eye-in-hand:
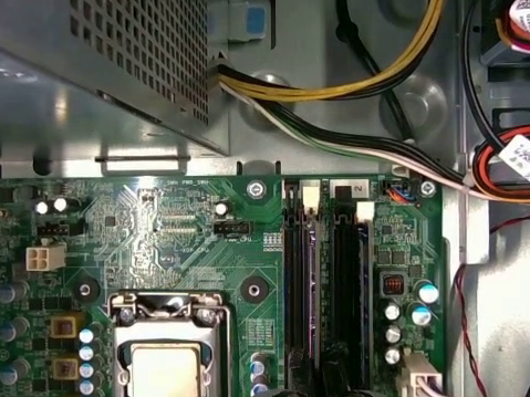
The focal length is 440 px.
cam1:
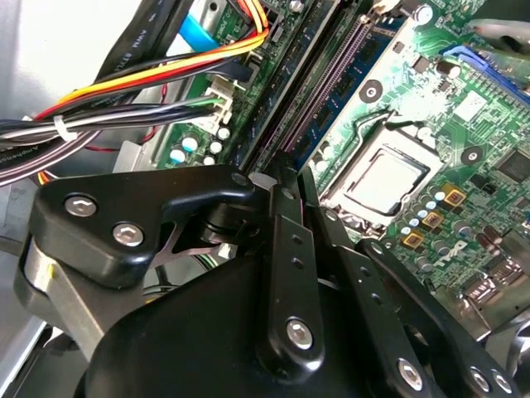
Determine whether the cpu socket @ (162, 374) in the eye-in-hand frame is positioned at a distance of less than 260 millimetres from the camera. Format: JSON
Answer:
{"estimate": true}
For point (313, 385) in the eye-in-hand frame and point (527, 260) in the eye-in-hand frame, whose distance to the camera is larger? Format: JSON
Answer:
{"estimate": "point (527, 260) in the eye-in-hand frame"}
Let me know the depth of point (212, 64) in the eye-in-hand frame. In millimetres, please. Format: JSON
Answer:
{"estimate_mm": 168}
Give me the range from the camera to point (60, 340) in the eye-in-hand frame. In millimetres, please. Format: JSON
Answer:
{"estimate_mm": 198}
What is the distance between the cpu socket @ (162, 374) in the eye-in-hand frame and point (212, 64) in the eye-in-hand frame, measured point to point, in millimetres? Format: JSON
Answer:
{"estimate_mm": 129}
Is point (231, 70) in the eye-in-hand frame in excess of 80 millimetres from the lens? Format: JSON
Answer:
{"estimate": true}
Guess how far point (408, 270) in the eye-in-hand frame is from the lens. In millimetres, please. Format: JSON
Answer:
{"estimate_mm": 182}
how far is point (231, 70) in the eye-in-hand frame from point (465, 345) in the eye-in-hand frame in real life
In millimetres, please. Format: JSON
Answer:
{"estimate_mm": 154}
